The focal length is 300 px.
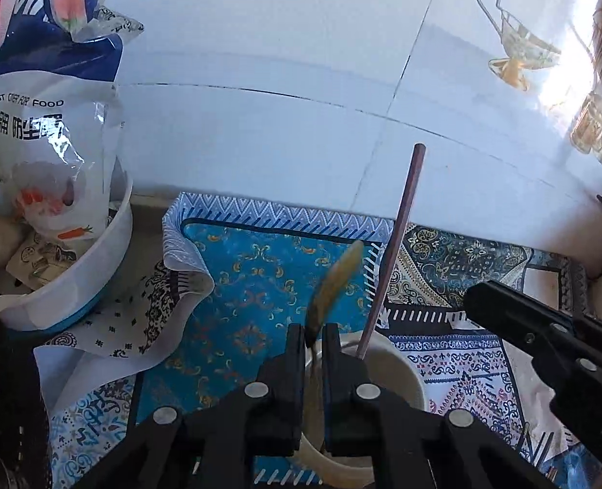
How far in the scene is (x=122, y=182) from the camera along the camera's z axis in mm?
219

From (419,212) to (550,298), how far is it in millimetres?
302

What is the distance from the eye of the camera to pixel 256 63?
8.11 inches

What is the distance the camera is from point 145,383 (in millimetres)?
207

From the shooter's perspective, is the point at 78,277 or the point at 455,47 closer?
the point at 78,277

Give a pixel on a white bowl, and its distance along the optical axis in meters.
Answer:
[89,276], 0.174 meters

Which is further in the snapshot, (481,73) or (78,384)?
(481,73)

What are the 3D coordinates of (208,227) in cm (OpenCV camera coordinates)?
(-10.0, -1.9, 31.1)

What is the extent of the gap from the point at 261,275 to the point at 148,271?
119mm

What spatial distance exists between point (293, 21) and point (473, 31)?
14.8 cm

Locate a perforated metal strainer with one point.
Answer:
(7,479)

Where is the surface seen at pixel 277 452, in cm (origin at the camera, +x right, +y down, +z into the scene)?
(-0.7, 5.6, 6.6)

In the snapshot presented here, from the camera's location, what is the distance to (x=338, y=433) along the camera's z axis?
0.065m

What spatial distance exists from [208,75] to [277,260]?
202 mm

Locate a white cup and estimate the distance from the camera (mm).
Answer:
[409,372], 165 mm

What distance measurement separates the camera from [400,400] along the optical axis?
71 mm

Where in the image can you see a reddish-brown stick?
(394,246)

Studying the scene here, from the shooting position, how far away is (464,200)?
0.299 meters

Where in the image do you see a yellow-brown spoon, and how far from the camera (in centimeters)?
[336,280], 12.5 centimeters

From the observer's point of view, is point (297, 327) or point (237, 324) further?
point (237, 324)

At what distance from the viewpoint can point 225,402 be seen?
0.072 meters

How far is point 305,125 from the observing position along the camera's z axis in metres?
0.248
